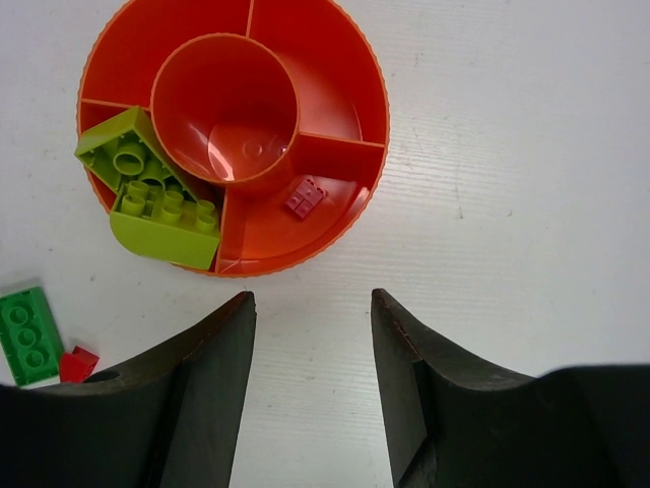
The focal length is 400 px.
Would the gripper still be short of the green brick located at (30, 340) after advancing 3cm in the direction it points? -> Yes.
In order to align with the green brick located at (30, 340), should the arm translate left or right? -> Left.
